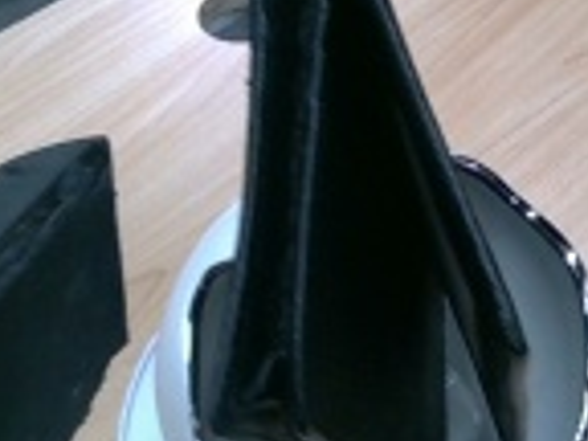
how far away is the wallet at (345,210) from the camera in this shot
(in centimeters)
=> about 16.5 cm
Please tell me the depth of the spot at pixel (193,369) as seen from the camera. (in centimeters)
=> about 24.6 cm
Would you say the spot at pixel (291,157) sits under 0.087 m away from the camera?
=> no
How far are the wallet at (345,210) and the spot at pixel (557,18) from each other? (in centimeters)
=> about 34.9 cm
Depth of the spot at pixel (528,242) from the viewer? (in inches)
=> about 11.2 in
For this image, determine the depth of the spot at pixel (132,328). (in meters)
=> about 0.376 m
